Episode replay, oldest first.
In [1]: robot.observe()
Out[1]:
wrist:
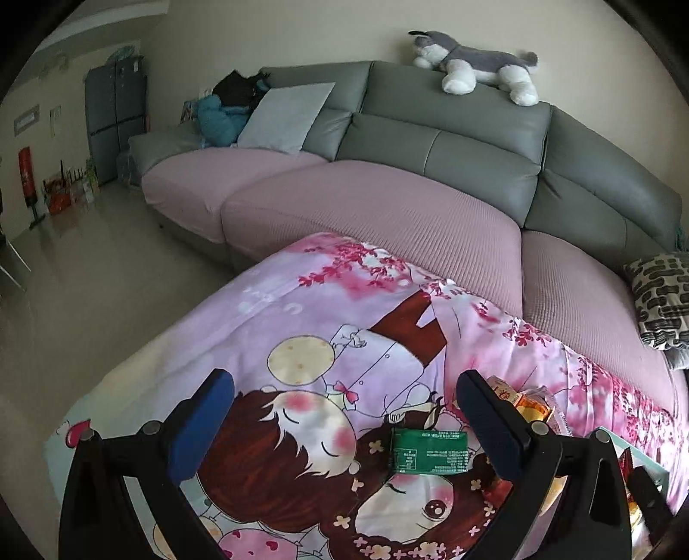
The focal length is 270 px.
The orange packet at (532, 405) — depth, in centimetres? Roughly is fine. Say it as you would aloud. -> Nineteen centimetres
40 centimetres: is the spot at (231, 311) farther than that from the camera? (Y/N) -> N
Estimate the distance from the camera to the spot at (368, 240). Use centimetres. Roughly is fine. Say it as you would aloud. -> Forty-eight centimetres
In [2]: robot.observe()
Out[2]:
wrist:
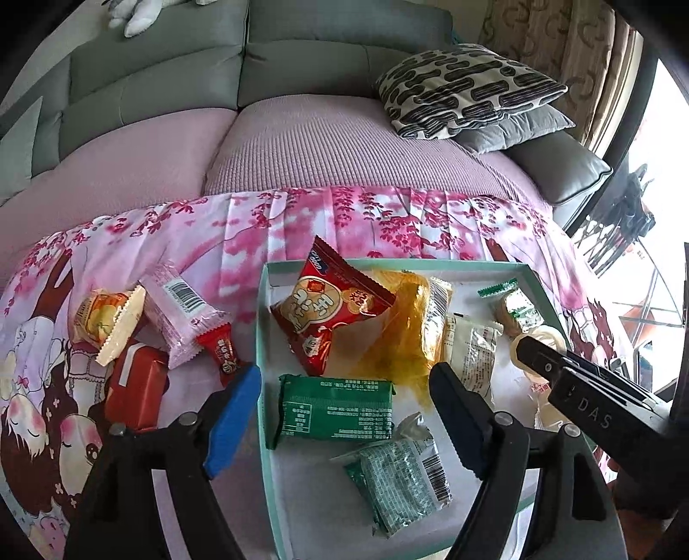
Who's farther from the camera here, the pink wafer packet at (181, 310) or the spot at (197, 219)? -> The spot at (197, 219)
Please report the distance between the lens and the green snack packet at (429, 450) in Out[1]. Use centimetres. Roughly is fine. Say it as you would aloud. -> Nineteen centimetres
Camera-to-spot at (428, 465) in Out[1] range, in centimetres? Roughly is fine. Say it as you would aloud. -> Eighteen centimetres
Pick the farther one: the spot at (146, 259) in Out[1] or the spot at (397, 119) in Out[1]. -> The spot at (146, 259) in Out[1]
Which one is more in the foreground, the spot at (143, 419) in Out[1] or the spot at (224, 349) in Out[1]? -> The spot at (143, 419) in Out[1]
